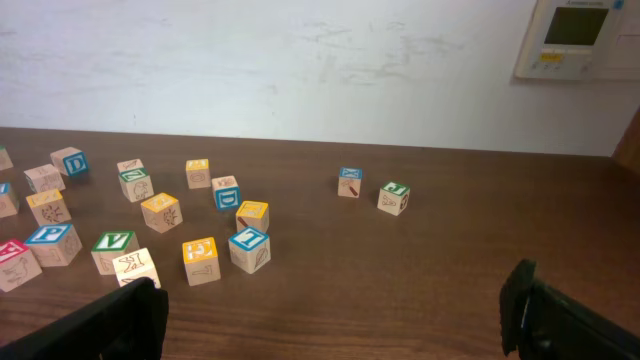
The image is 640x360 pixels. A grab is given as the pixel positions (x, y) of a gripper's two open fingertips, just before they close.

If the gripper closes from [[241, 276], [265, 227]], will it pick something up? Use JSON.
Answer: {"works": false, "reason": "blocked"}

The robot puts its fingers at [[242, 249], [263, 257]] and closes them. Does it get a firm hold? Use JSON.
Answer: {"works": false, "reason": "too_narrow"}

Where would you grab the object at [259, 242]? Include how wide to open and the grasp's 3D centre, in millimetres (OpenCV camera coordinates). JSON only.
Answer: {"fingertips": [[224, 260], [274, 250]], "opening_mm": 52, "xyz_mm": [-71, 81, 343]}

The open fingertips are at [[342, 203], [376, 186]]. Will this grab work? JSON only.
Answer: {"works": false, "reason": "slips"}

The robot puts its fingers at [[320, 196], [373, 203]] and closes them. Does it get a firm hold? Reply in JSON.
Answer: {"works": false, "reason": "misses"}

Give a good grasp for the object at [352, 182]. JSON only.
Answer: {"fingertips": [[325, 183], [375, 190]]}

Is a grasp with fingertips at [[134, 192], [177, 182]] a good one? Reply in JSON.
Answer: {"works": false, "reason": "finger_hits_object"}

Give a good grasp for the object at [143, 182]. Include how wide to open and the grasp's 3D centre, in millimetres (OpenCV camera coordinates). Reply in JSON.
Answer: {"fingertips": [[112, 191], [155, 179]], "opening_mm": 56, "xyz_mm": [-257, 9, 454]}

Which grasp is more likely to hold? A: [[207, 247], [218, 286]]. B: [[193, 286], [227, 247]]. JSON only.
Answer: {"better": "A", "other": "blocked"}

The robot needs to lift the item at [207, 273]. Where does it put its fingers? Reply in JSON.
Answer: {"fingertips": [[175, 279], [229, 272]]}

